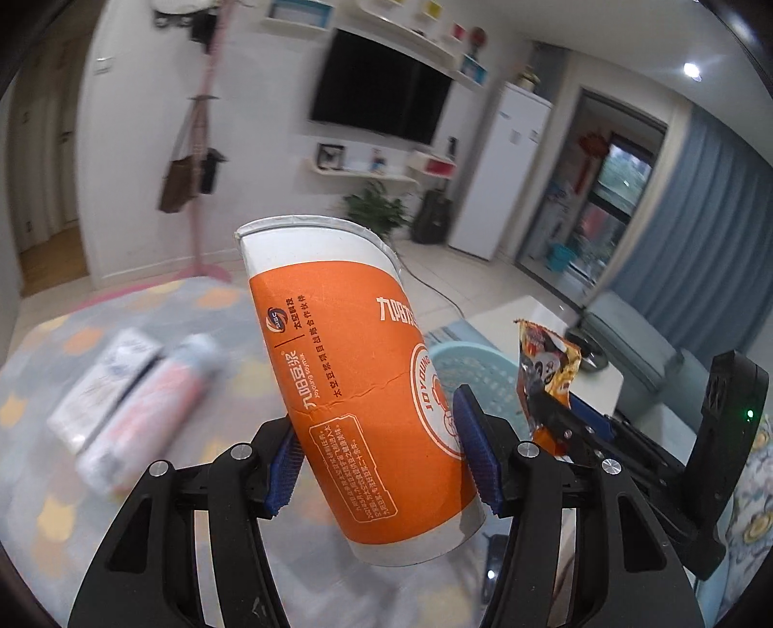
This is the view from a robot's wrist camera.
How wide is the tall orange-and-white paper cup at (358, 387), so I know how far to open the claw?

About 5.2 centimeters.

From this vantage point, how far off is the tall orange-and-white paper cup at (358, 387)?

8.8 centimeters or so.

